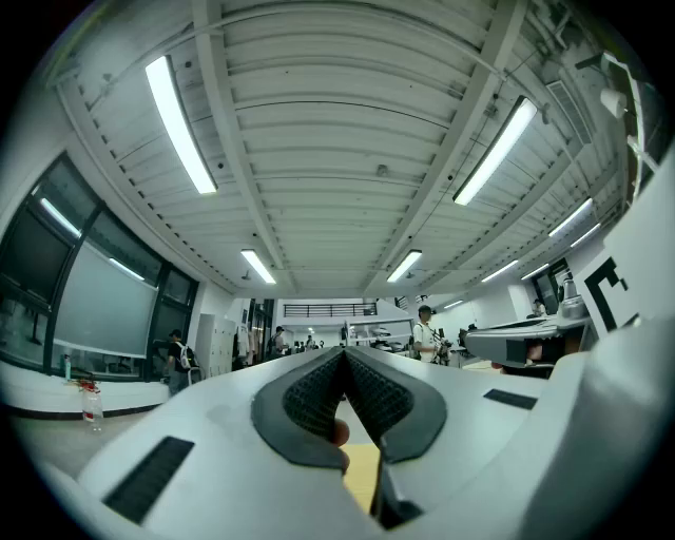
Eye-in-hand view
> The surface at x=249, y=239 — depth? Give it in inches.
around 92.0 inches
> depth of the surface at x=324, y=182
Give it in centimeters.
around 157.3 centimeters
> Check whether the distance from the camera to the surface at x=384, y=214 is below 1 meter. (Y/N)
N
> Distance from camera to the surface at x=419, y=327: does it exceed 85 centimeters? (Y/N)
Y
